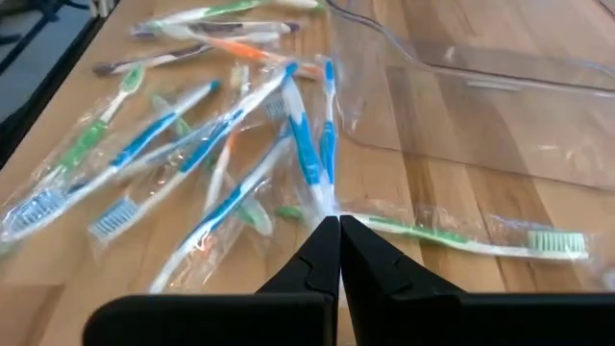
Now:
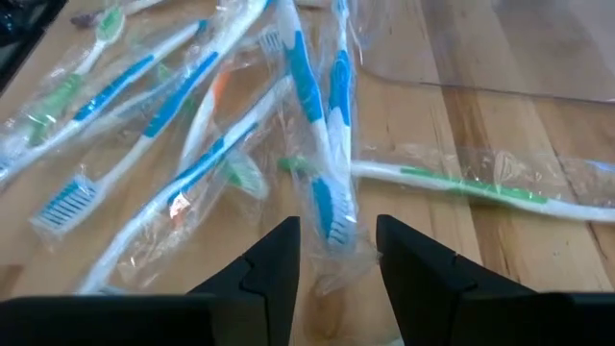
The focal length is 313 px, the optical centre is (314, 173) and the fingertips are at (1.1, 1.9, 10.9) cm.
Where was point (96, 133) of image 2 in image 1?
[128, 176]
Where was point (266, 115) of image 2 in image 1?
[270, 171]
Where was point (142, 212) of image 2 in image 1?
[185, 244]
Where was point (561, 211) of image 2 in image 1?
[476, 249]
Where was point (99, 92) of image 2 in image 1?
[131, 142]
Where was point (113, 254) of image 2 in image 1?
[167, 273]
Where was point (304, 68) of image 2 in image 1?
[307, 143]
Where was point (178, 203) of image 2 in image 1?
[209, 238]
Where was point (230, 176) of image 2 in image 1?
[247, 218]
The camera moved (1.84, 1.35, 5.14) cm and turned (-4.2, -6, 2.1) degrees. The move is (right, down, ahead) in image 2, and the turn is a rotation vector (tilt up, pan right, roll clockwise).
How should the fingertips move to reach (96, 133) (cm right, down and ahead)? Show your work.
Same point in image 1: (128, 176)
Lens distortion: small
With the camera's turn undone = (128, 176) rotated by (4.2, 6, -2.1) degrees = (170, 159)
Parallax in x = 170 - 96 = 74 px
Pixels from centre = 170 - 314 = -144 px
Depth = (focal length · move right - pixels from centre · move ahead) / parallax = (313 · 1.84 - (-144) · 5.14) / 74 = (575.92 - (-740.16)) / 74 = 1316.08 / 74 = 17.8 cm
Right of the camera ≈ -12.6 cm
Down from the camera ≈ -2.3 cm
From the fingertips = (right, down, depth) - fingertips = (-12.6, -2.3, 17.8) - (1.1, 1.9, 10.9) = (-13.7, -4.2, 6.9) cm
Would the fingertips close on that exact spot? no
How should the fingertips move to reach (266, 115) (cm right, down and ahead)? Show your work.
Same point in image 1: (270, 171)
Lens distortion: small
With the camera's turn undone = (270, 171) rotated by (4.2, 6, -2.1) degrees = (303, 149)
Parallax in x = 303 - 266 = 37 px
Pixels from centre = 303 - 314 = -11 px
Depth = (focal length · move right - pixels from centre · move ahead) / parallax = (313 · 1.84 - (-11) · 5.14) / 37 = (575.92 - (-56.54)) / 37 = 632.46 / 37 = 17.1 cm
Right of the camera = (x - centre x) · depth / focal length = (266 - 314) · 17.1 / 313 = -2.6 cm
Down from the camera = (y - centre y) · depth / focal length = (115 - 173) · 17.1 / 313 = -3.2 cm
From the fingertips = (right, down, depth) - fingertips = (-2.6, -3.2, 17.1) - (1.1, 1.9, 10.9) = (-3.7, -5.1, 6.2) cm
Would the fingertips close on that exact spot? no
